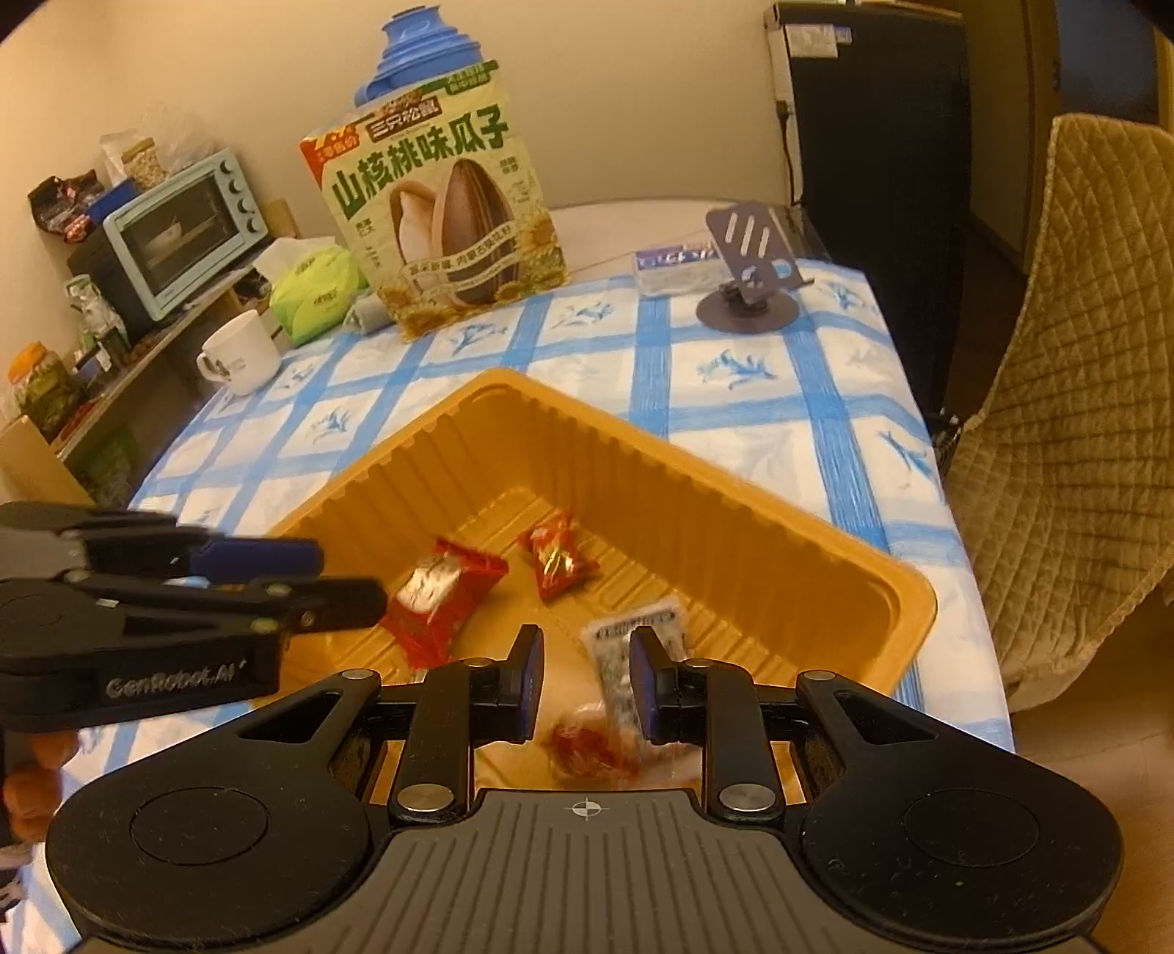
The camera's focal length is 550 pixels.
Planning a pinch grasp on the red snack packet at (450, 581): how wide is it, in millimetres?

approximately 35 millimetres

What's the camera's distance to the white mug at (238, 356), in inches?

approximately 21.3 inches

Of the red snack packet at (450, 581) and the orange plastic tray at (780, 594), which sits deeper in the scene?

the red snack packet

